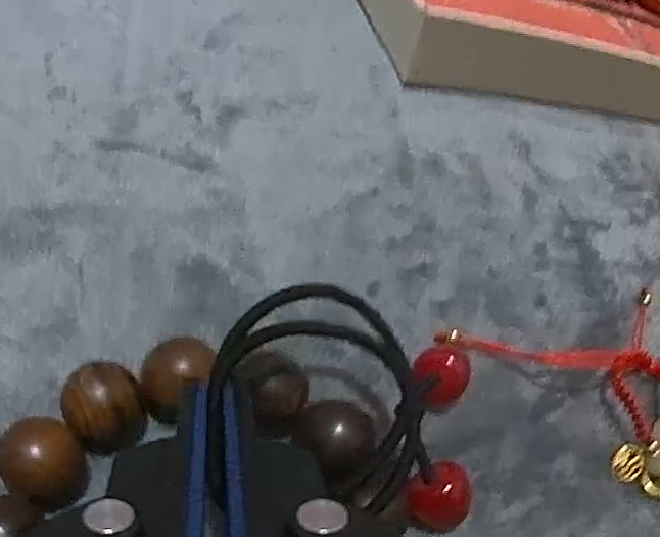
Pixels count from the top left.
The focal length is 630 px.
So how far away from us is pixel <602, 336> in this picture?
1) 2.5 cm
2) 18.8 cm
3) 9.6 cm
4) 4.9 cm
2) 18.8 cm

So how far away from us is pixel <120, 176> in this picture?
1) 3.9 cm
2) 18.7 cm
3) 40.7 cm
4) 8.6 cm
2) 18.7 cm

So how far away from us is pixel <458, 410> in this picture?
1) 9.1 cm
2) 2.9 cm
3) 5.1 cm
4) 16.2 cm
4) 16.2 cm

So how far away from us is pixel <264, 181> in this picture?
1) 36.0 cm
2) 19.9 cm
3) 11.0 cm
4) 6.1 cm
2) 19.9 cm

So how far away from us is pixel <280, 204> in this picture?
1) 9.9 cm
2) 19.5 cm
2) 19.5 cm

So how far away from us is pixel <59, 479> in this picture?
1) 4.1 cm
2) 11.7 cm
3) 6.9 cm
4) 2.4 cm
2) 11.7 cm

